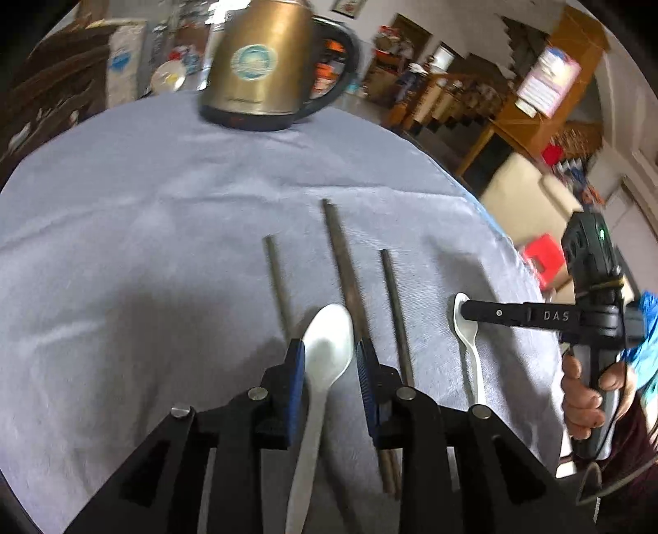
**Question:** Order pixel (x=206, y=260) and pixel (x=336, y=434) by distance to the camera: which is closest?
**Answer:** pixel (x=336, y=434)

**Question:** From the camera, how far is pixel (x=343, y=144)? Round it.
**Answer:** 34 centimetres

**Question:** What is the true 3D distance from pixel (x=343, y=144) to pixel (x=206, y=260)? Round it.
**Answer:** 29 centimetres

